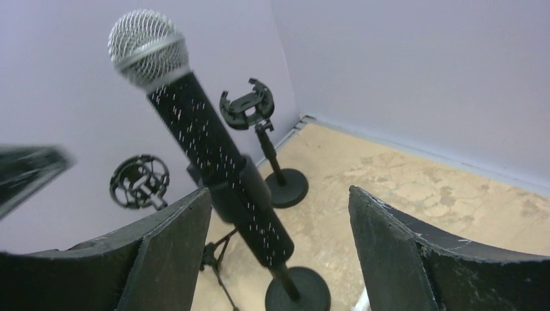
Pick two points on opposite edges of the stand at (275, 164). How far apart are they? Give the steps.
Real span ≈ 24.9 cm
Opposite edges: (243, 96), (295, 204)
Span in pixels = √((295 − 243)² + (204 − 96)²) = 120 px
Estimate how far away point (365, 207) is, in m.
0.117
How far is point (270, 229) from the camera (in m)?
0.247
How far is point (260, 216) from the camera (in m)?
0.238
